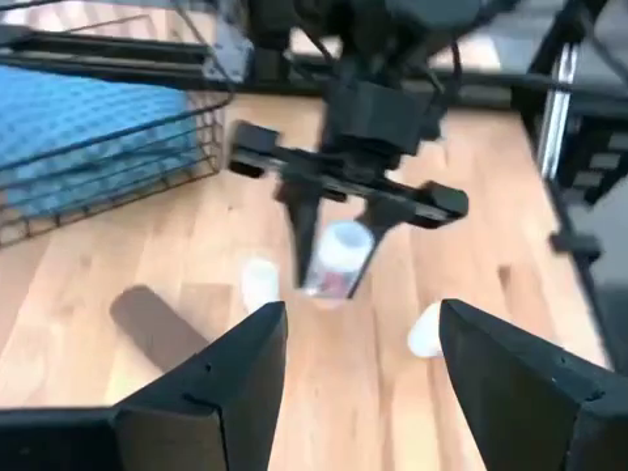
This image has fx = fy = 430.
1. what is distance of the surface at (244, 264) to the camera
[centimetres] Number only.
43.1
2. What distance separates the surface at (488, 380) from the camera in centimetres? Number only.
8.0
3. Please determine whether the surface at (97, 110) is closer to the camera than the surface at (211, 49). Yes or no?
Yes.
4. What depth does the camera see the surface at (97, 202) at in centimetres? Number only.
44.8
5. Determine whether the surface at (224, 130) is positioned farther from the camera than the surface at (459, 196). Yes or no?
Yes.
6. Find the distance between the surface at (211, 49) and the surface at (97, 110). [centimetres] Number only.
22.3
